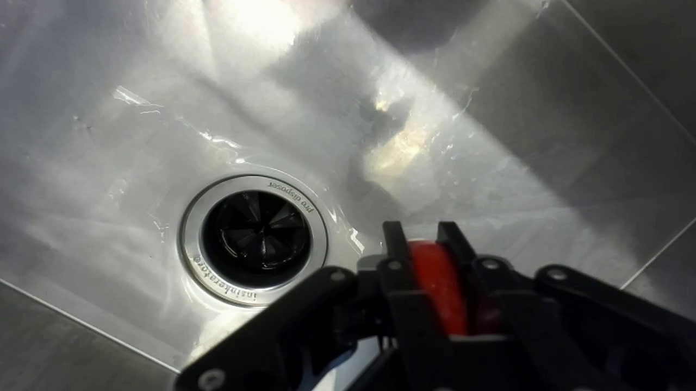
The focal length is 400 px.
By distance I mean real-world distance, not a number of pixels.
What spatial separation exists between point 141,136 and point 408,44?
0.665ft

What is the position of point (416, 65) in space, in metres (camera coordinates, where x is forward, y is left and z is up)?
(0.283, -0.047, 0.094)

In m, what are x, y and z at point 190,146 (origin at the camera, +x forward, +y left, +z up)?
(0.294, 0.118, 0.038)

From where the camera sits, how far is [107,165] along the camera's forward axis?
29.5 cm

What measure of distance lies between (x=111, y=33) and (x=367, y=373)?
11.24 inches

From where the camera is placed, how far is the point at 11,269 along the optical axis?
311mm

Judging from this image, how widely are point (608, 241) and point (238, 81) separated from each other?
0.325 metres

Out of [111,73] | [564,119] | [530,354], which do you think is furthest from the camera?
[564,119]

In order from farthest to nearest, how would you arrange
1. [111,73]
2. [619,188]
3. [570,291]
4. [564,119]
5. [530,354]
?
[619,188] → [564,119] → [111,73] → [570,291] → [530,354]

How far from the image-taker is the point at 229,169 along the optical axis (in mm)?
302

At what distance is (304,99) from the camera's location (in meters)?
0.288

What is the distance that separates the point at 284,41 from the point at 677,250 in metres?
0.364

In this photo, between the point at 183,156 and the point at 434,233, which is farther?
the point at 434,233

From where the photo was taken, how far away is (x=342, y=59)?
11.02 inches

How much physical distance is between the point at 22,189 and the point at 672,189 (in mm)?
506

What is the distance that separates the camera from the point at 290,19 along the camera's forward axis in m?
0.270

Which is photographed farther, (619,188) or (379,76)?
(619,188)

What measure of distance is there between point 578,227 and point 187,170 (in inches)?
12.46

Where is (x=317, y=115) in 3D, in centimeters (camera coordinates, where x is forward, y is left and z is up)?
(29.2, 2.4, 6.0)

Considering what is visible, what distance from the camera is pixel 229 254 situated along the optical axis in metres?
0.347

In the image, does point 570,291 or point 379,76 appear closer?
point 570,291

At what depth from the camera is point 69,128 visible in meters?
0.285

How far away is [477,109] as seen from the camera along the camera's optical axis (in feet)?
0.969
